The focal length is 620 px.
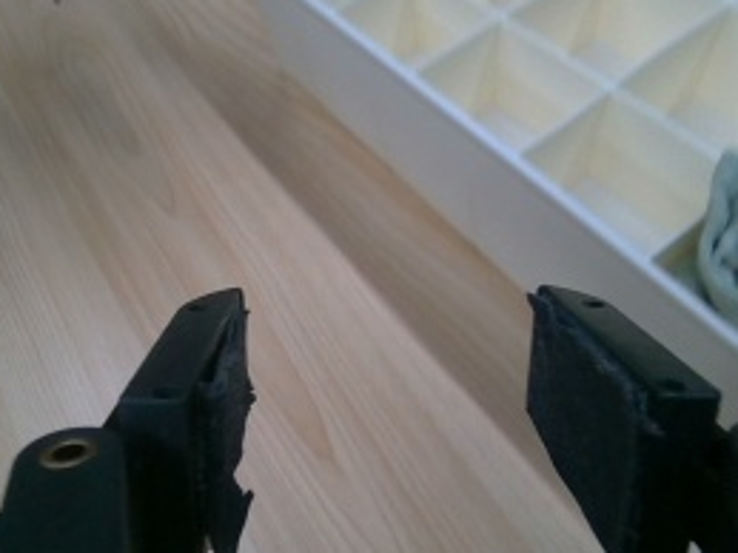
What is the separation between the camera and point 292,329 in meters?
0.254

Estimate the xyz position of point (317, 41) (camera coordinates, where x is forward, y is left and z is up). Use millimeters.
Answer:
(256, 21, 97)

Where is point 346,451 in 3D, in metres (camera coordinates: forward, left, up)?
(0.225, 0.008, -0.064)

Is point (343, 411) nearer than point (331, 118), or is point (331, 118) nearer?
point (343, 411)

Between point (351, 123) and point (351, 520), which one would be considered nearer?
point (351, 520)

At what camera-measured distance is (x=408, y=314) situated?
25.0 centimetres

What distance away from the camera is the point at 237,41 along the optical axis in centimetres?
35.5

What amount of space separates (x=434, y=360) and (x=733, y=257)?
0.104m

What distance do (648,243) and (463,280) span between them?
2.88 inches

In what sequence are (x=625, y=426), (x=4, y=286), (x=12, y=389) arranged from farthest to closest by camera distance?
1. (x=4, y=286)
2. (x=12, y=389)
3. (x=625, y=426)

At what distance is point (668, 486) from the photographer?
71 mm

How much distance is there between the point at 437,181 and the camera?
0.245m

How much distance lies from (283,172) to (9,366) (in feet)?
0.494

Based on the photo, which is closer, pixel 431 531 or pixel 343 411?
pixel 431 531

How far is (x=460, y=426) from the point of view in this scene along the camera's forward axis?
0.225 m

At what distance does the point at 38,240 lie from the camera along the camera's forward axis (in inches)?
11.68

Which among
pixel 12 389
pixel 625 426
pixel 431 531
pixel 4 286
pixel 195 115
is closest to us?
pixel 625 426

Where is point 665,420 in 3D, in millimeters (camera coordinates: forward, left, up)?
(69, -32, -16)

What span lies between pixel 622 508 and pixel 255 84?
305mm

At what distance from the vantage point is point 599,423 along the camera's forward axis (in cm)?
7.9

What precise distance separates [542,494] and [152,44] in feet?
1.057

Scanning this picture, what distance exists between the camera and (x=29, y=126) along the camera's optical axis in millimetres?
342

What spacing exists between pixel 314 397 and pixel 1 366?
0.142 m
